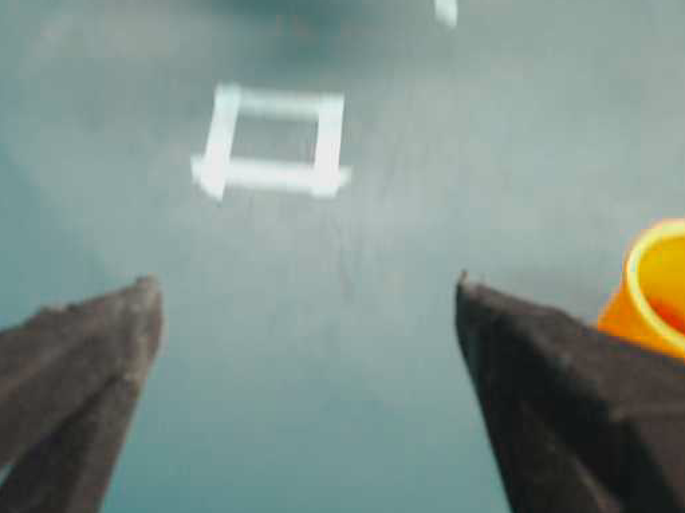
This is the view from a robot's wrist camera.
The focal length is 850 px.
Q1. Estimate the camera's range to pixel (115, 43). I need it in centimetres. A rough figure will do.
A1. 46 cm

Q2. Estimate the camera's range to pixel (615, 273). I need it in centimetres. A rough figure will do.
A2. 40 cm

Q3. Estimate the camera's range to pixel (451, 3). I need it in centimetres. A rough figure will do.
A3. 49 cm

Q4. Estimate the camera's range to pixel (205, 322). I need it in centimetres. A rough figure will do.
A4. 37 cm

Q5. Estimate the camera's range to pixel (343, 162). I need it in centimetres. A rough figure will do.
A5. 43 cm

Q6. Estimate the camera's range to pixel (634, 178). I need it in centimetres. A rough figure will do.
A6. 44 cm

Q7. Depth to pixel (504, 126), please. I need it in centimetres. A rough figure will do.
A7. 45 cm

